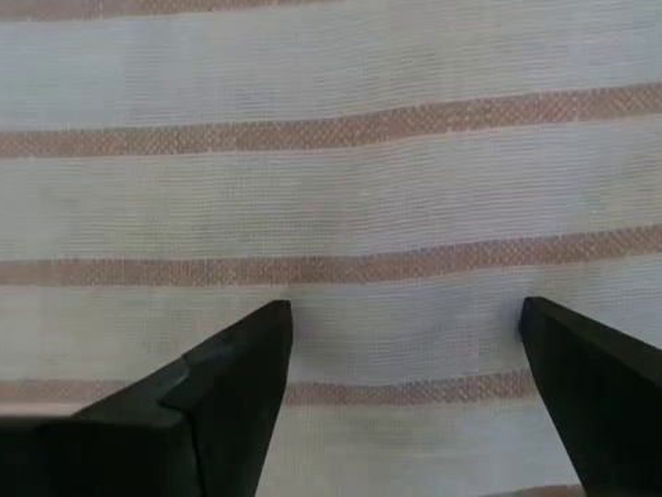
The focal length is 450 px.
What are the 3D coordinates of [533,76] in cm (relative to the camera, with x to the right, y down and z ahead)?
(4.6, -3.9, 9.8)

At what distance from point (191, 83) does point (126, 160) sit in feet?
0.085

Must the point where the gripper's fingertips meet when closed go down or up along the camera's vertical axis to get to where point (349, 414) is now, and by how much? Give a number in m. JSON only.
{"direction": "down", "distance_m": 0.024}

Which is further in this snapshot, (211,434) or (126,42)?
(126,42)

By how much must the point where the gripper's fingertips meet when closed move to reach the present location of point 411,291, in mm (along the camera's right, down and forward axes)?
(1, -8, 2)

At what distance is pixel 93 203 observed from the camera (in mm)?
120

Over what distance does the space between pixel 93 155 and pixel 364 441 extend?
0.101 m

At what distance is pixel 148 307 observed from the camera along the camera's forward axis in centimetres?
12.1

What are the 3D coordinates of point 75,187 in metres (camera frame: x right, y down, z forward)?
(-0.066, -0.016, 0.120)

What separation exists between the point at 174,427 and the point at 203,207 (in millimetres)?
69

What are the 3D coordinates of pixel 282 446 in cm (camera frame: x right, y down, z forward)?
(-1.3, 5.3, 12.0)

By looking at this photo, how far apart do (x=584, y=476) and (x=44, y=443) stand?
86mm

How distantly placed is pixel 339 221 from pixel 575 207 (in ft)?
0.185

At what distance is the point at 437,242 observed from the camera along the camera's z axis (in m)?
0.108

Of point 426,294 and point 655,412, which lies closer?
point 655,412

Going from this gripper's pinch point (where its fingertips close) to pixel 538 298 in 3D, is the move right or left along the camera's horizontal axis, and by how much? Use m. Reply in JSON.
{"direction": "right", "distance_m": 0.030}

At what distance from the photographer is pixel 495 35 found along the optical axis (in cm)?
9.8

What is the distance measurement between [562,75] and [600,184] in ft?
0.088

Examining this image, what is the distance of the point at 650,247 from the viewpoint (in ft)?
0.330

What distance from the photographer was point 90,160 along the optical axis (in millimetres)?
118

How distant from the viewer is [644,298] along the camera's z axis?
0.102m

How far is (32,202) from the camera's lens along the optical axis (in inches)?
4.83

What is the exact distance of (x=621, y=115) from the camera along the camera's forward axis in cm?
9.7

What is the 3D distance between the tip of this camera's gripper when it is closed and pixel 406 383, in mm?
16

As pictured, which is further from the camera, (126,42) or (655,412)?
(126,42)
